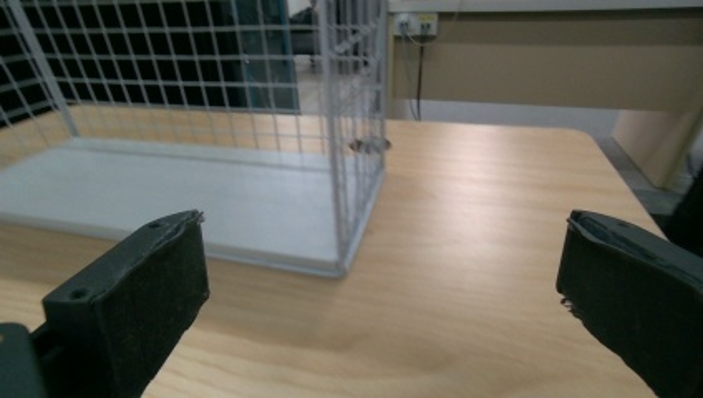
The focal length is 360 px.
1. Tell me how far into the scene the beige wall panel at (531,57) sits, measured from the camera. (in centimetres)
143.5 cm
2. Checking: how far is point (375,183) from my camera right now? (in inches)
13.0 in
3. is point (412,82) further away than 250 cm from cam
nope
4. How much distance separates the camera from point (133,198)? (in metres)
0.347 m
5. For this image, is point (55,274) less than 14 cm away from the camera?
nope
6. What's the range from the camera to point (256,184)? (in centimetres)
35.0 cm
